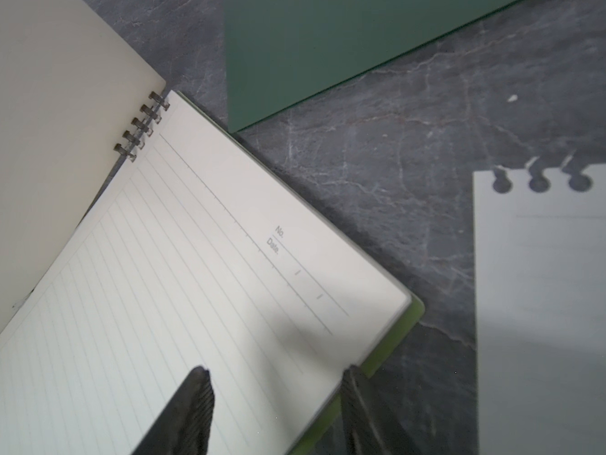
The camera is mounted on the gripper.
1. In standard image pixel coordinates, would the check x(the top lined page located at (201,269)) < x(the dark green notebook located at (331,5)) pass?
Yes
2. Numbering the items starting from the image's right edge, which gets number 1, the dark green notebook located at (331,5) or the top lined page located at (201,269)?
The dark green notebook
